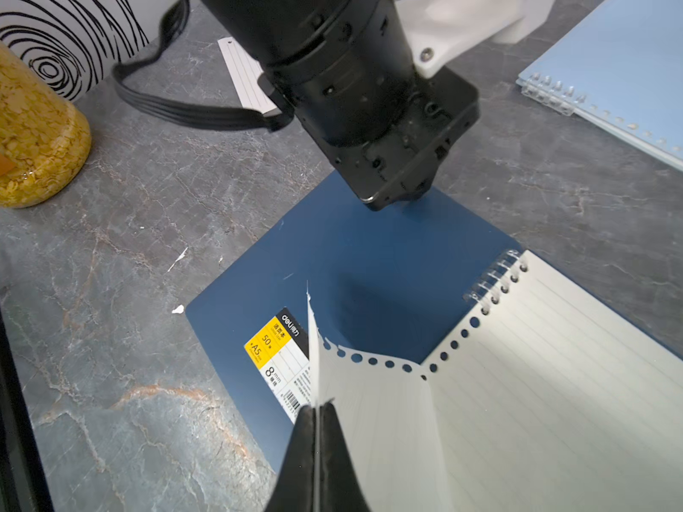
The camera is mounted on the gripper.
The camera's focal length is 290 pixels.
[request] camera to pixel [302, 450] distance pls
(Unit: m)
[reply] ~0.072 m
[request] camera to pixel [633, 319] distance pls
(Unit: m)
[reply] ~0.187 m
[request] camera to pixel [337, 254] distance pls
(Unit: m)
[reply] ~0.225 m
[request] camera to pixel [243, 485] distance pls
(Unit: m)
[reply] ~0.173 m
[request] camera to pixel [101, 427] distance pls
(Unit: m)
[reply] ~0.195 m
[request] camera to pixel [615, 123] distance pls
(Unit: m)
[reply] ~0.233 m
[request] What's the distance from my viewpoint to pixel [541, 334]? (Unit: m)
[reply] ~0.187 m
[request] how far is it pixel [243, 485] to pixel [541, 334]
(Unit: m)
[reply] ~0.202 m
